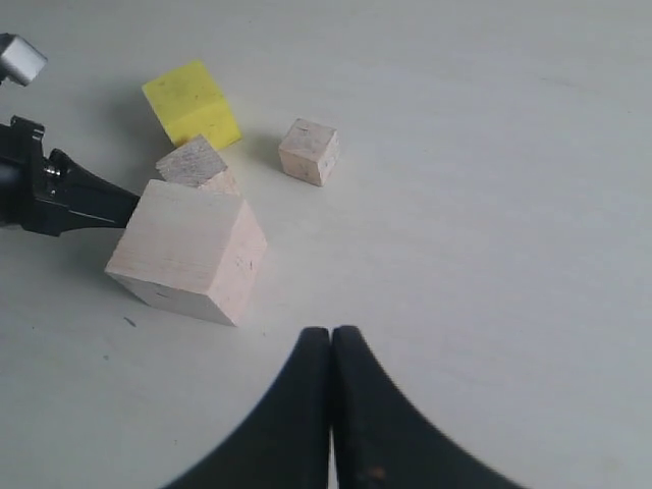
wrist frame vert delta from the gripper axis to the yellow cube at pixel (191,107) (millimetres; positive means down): -16
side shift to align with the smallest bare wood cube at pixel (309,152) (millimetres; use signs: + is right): -11
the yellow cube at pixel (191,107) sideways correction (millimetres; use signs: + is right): -117
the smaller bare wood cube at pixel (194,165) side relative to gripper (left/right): left
